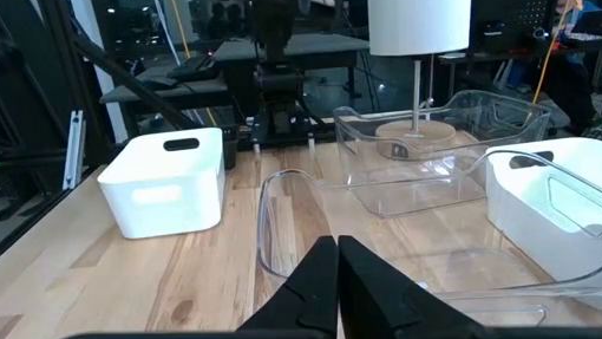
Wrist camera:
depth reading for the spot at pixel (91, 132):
0.731 m
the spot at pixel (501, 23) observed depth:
2.217 m
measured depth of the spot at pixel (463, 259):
0.386 m
